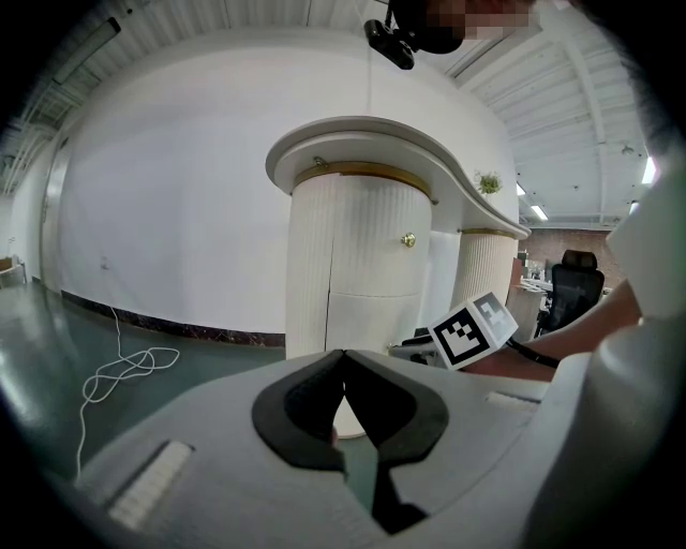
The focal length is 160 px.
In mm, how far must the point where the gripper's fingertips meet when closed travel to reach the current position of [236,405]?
81

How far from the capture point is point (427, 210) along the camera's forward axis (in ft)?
1.072

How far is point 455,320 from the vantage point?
0.170 meters

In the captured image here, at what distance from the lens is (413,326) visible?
34.6cm

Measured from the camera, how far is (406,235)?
11.06 inches

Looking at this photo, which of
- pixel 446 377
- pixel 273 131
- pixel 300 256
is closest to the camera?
pixel 446 377

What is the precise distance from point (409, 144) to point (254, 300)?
2.825ft

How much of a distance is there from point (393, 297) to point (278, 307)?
66.6 centimetres

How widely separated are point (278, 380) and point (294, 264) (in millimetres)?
295

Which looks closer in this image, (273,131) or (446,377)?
(446,377)

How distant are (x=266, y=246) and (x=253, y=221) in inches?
5.41

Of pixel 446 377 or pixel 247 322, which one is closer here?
pixel 446 377

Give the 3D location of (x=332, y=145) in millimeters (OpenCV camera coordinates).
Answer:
(-15, -207, 221)

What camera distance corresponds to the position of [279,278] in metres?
0.775

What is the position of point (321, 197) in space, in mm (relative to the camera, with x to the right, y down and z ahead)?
(-41, -145, 291)

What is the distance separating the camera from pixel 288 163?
0.927ft

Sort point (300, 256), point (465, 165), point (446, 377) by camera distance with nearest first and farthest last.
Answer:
point (446, 377)
point (300, 256)
point (465, 165)

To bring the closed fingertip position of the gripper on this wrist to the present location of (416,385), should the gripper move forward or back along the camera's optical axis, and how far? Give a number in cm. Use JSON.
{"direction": "back", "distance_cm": 4.9}

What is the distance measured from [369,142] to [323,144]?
74 mm

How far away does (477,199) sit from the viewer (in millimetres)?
350

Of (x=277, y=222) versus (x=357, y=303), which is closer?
(x=357, y=303)

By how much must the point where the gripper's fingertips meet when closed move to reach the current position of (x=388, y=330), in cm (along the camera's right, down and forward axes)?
(8.5, 6.2, 20.0)

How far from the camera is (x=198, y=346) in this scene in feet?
2.197

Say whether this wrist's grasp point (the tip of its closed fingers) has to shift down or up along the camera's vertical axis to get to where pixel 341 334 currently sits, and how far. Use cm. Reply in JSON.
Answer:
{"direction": "down", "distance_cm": 6.6}

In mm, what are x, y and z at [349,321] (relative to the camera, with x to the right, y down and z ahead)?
(15, 91, 303)

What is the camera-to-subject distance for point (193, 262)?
0.663 meters

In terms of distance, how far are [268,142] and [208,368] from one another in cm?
115.1
